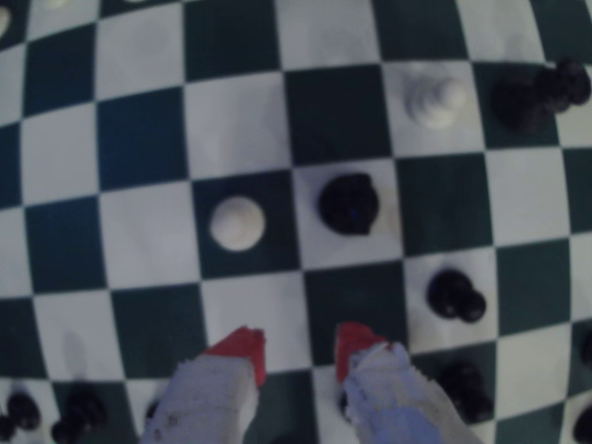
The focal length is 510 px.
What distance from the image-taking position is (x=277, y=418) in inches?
7.32

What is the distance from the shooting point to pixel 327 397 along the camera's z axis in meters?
0.186

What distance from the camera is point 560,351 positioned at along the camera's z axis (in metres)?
0.185

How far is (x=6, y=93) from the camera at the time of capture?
185 mm

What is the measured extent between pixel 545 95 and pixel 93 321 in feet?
0.623

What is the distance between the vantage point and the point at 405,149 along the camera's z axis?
0.185 metres

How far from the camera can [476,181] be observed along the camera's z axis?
0.185 m

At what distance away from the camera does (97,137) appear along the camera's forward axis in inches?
7.30

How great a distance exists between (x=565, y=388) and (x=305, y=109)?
0.165m

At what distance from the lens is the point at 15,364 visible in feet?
0.610

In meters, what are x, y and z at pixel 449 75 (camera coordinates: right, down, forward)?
(0.060, -0.058, 0.184)

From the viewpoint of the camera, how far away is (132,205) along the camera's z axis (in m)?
0.185

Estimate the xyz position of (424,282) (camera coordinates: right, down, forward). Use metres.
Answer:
(0.048, 0.023, 0.185)

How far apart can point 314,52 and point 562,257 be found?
0.131 meters

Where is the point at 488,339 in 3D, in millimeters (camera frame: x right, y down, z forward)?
(77, 47, 185)

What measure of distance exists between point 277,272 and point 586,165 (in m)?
0.139

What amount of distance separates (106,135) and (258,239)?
7.3 cm

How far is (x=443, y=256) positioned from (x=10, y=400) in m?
0.198
